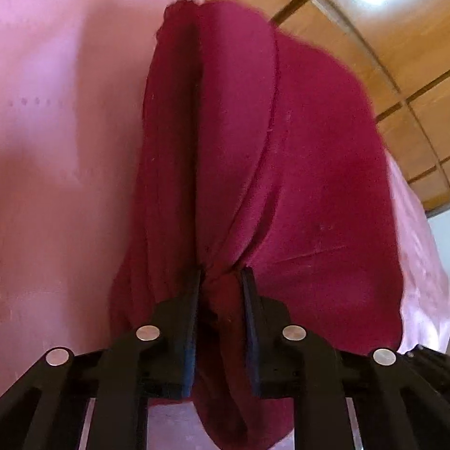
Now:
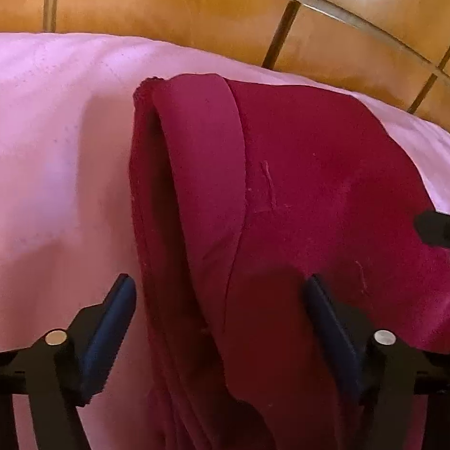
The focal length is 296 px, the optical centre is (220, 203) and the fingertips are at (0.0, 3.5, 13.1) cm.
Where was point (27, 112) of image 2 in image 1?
out of view
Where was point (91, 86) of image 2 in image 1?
out of view
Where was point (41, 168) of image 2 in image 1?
[51, 46]
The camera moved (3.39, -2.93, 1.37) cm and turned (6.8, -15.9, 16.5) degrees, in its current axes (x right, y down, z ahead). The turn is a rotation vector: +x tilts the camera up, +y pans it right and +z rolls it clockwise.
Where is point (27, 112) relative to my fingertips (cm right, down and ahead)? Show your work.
In image 1: out of view, so can't triangulate
Depth: about 19.9 cm
Right of the camera: about -16.0 cm
Down from the camera: about -7.5 cm
Offset = (right, down, depth) - fingertips = (-16.0, -7.5, 19.9) - (0.0, 3.5, 13.1) = (-16.0, -11.0, 6.8) cm
Between the fingers? no
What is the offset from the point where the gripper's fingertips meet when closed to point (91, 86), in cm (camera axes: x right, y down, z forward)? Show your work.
In image 1: out of view, so can't triangulate
Depth: about 24.3 cm
Right of the camera: about -12.1 cm
Down from the camera: about -10.9 cm
Offset = (right, down, depth) - fingertips = (-12.1, -10.9, 24.3) - (0.0, 3.5, 13.1) = (-12.1, -14.4, 11.2) cm
Between the fingers? no
